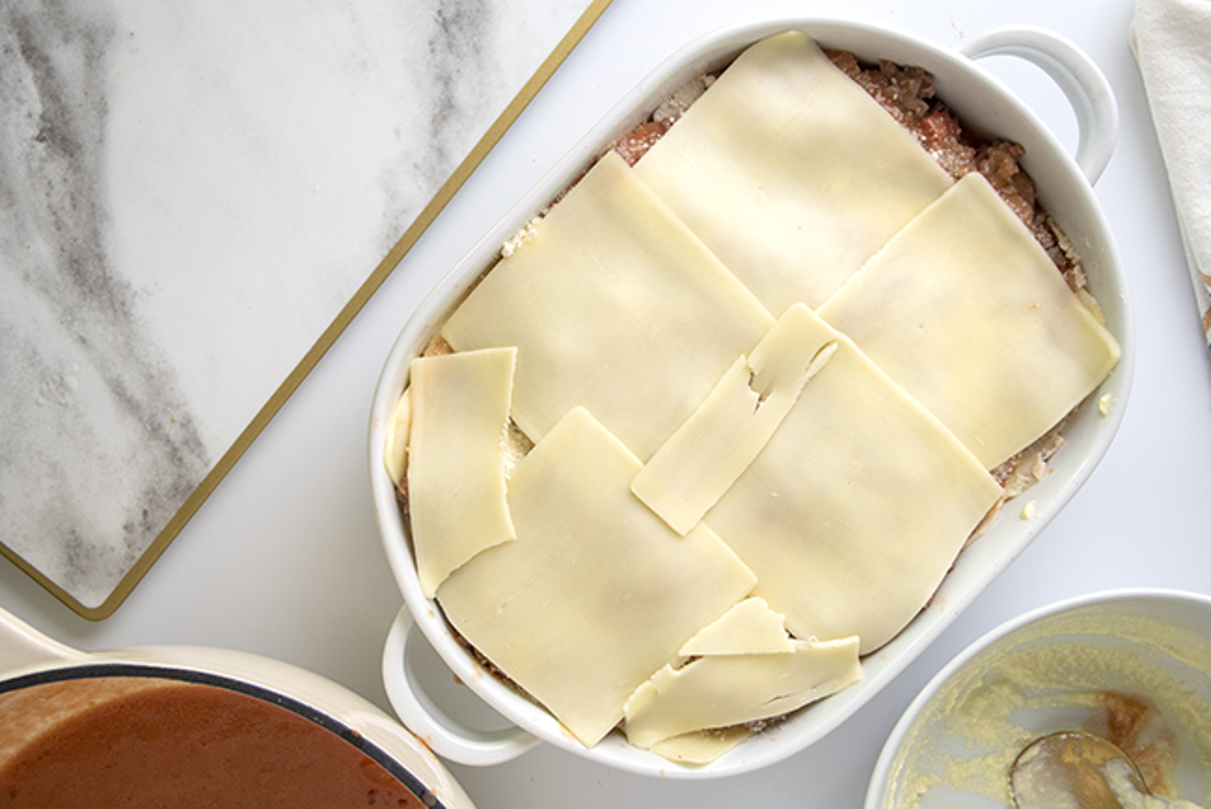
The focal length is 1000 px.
**What's the camera's distance to the white ceramic baking dish at (973,562)? (in cm)**
42.0 cm

**How far back from the lens is the baking dish handle at (1068,81)? (in cm)**
40.5 cm

**Could you work out the distance between the spot at pixel (639,373) and the white ceramic baking dish at (973,562)? (in cm)**
16.2 cm

**How far from the camera would you say the spot at pixel (794,562) is? (in cm)**
40.9 cm

